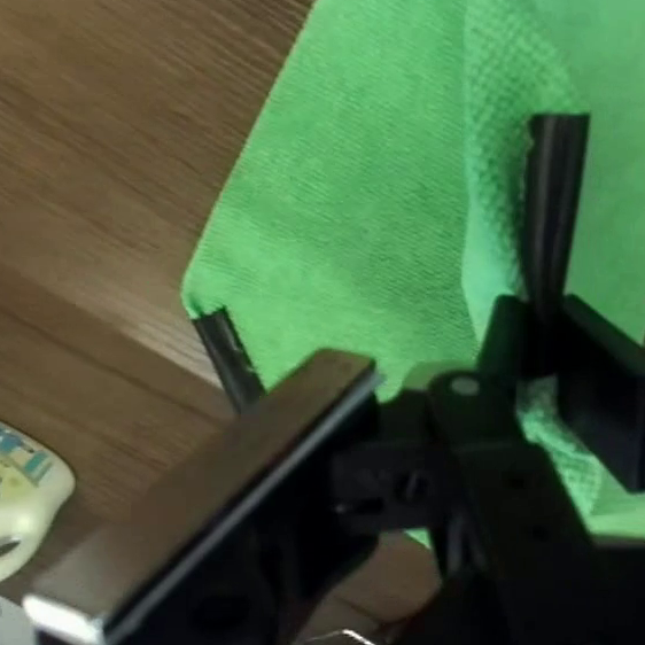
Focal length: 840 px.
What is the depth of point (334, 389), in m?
0.116
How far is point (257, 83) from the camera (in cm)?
28.4
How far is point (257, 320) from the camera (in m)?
0.222
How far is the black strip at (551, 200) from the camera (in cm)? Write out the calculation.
Physical span ≈ 4.0 cm
Opposite edges: (540, 326), (559, 114)
Span in pixels = sqrt((559 - 540)^2 + (326 - 114)^2) = 213 px
Depth = focal length * physical span / span in pixels = 840 * 4.0 / 213 = 15.8 cm
